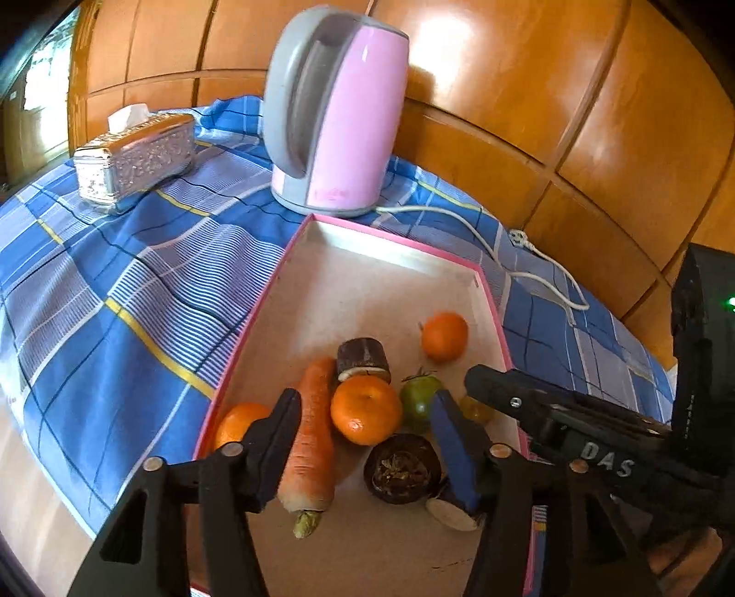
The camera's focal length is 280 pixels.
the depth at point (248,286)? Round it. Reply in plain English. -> That's 21 cm.
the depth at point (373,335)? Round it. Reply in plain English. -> That's 21 cm.
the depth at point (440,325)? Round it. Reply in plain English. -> That's 20 cm.
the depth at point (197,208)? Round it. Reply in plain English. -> That's 27 cm.
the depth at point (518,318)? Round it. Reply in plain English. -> That's 30 cm.
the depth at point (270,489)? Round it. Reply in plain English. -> That's 7 cm.
